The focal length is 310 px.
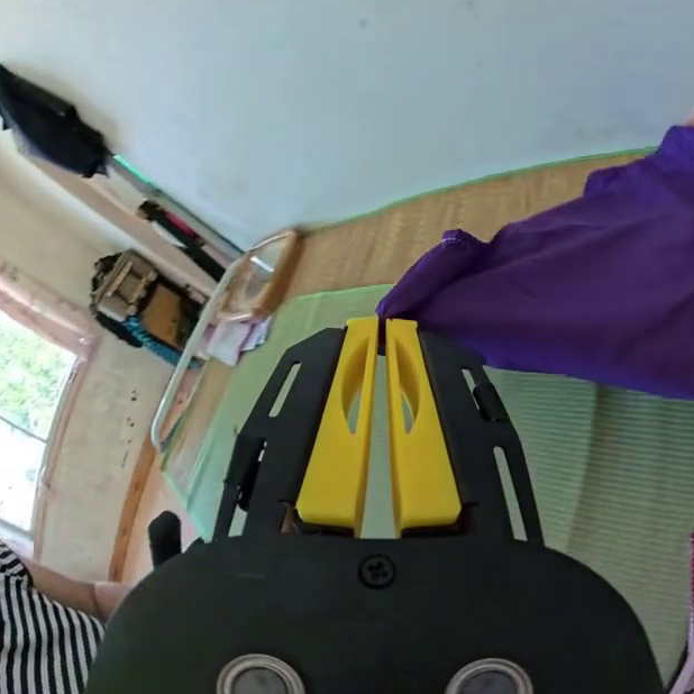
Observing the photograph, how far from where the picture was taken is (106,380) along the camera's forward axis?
2515 mm

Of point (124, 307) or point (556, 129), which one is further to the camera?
point (124, 307)

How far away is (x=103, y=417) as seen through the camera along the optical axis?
2.504 m

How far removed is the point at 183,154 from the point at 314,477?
116.7 centimetres

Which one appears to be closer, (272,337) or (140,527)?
(272,337)

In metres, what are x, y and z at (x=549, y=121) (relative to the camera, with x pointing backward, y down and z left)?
(-0.394, -0.401, -0.355)

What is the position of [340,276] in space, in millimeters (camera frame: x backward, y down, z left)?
(-796, -179, 18)

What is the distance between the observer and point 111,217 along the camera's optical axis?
1656mm

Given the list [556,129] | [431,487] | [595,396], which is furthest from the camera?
[556,129]

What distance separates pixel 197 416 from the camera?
1.059m

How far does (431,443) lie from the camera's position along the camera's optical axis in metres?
0.073

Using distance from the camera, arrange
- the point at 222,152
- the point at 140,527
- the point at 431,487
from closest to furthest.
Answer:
the point at 431,487 < the point at 222,152 < the point at 140,527

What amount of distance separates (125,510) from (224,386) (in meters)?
2.925

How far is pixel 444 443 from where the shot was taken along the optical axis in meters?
0.073

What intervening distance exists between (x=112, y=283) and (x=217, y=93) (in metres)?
1.940

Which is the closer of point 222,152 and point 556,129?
point 556,129

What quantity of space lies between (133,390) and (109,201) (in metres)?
1.807

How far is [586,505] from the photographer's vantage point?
0.259 metres

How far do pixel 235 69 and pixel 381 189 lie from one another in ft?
1.536

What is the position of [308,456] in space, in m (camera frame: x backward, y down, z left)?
(-0.072, 0.026, 0.009)

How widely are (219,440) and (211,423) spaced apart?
0.330 feet

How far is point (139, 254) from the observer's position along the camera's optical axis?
6.733ft

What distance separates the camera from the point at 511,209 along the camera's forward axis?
1.647ft
